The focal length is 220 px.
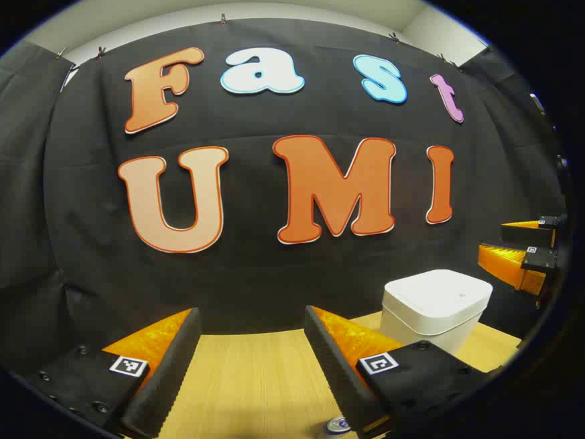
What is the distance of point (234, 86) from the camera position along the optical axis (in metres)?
0.47

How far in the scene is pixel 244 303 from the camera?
580 mm

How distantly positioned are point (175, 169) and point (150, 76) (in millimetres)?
422

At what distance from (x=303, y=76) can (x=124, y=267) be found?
34.27 inches

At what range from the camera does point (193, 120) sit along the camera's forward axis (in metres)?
0.48

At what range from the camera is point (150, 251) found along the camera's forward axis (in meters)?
0.52

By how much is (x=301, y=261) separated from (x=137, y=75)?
2.924ft

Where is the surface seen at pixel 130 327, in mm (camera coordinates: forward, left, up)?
(514, 555, -457)

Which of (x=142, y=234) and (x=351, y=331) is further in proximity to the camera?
(x=142, y=234)

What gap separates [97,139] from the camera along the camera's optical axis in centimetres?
45.0

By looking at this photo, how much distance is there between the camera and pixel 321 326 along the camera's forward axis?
0.11 metres

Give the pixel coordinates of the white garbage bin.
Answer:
(435, 307)

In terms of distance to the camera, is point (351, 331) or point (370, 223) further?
point (370, 223)

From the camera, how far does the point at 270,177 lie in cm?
52.2

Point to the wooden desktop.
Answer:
[251, 381]

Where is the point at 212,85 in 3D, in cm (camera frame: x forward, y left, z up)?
(46.7, 20.6, 43.6)

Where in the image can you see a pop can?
(337, 427)

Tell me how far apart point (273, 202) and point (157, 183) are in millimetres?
327

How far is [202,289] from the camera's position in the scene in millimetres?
563
